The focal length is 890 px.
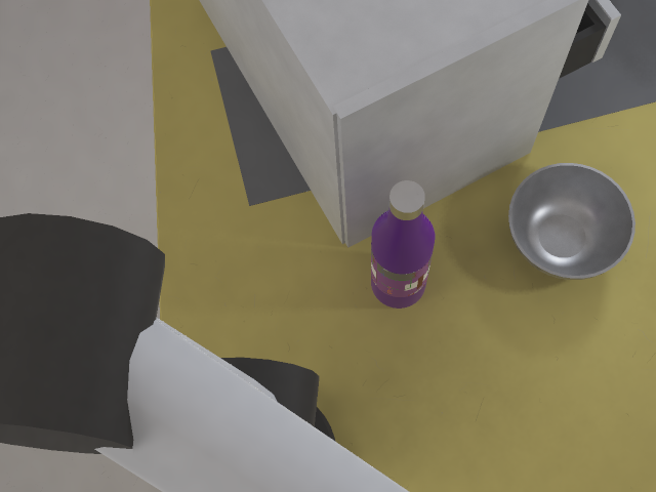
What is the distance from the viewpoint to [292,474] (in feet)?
1.593

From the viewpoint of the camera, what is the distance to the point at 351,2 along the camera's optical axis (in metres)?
0.749

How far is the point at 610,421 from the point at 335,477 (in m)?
0.500

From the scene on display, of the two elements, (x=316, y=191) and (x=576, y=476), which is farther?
(x=316, y=191)

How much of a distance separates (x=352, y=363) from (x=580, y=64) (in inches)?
15.45

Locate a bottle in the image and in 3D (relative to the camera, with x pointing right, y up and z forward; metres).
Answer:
[402, 248], at (0.068, -0.002, 0.810)

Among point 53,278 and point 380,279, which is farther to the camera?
point 380,279

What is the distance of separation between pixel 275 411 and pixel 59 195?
1.641 metres

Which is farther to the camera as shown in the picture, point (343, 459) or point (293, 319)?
point (293, 319)

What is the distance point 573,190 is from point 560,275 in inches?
4.65

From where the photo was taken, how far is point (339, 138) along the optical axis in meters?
0.749

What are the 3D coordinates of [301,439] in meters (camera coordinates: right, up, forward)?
(-0.015, -0.108, 0.499)

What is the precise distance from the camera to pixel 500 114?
87.1 centimetres

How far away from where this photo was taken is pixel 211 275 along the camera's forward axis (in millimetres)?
981

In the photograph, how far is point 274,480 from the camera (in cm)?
48.1

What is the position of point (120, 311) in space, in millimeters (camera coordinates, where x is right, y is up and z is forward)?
(-107, -34, 460)

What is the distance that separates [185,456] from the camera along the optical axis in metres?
0.470

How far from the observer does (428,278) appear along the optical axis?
0.969m

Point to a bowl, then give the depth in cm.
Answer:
(571, 221), 98.1 cm
